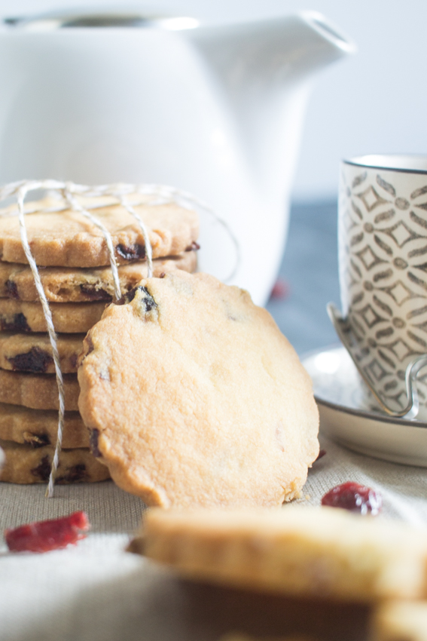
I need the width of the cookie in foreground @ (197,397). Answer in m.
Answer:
around 0.067 meters
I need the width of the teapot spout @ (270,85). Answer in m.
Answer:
around 0.060 meters
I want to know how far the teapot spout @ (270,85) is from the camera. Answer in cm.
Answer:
around 32.1 centimeters
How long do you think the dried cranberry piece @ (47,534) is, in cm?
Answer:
around 2.0 centimeters
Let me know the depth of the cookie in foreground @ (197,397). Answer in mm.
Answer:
around 235 millimeters
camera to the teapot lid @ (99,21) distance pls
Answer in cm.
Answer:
around 31.7 centimeters
